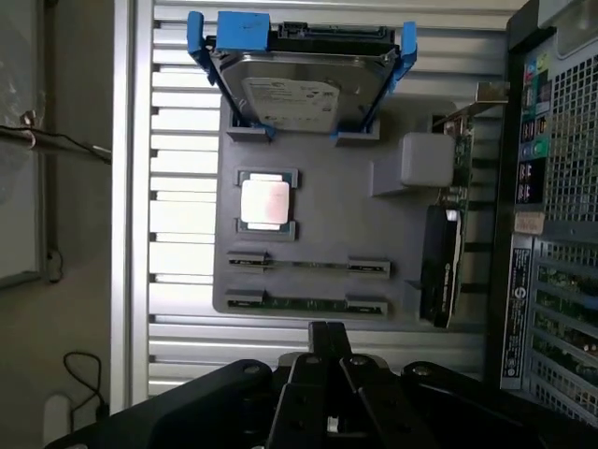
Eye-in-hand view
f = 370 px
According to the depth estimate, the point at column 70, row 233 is 123 centimeters from the camera.
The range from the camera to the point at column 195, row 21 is 18 centimeters.
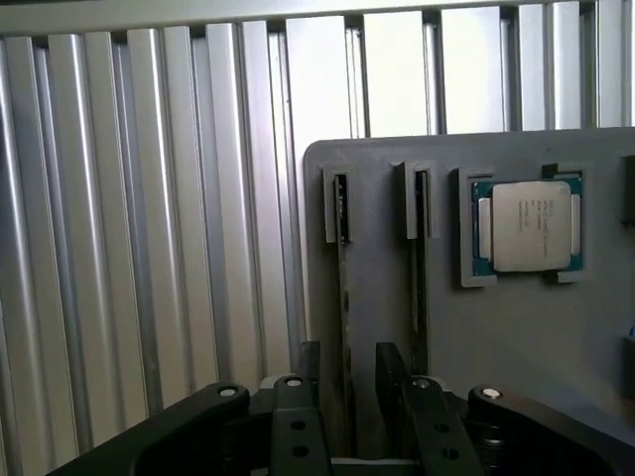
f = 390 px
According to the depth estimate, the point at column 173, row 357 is 21 centimeters from the camera.
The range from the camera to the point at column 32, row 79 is 20 centimeters.
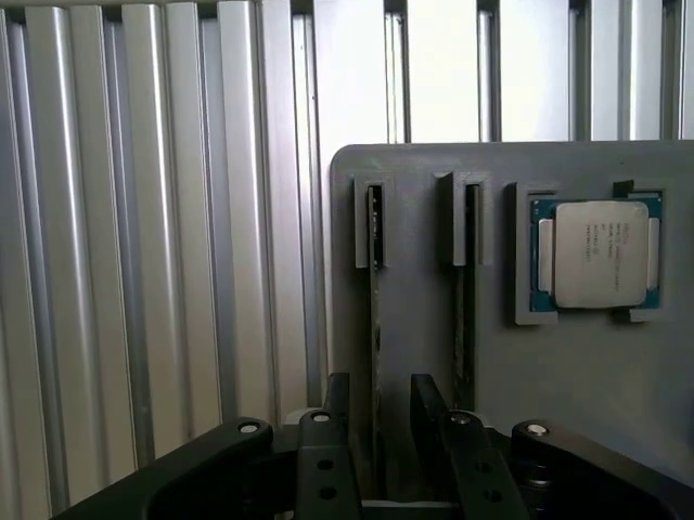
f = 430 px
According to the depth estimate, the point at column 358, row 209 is 16 centimeters from the camera.
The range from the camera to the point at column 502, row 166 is 18 centimeters.
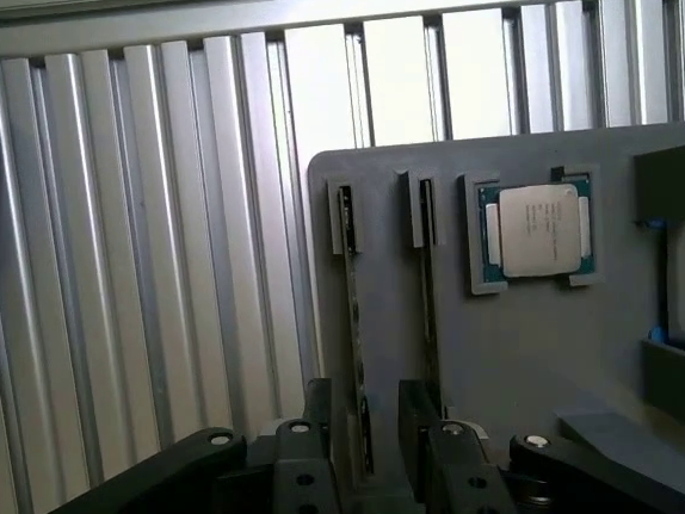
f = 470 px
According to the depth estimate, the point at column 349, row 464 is 24 centimeters from the camera.
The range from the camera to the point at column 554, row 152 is 23 centimeters.
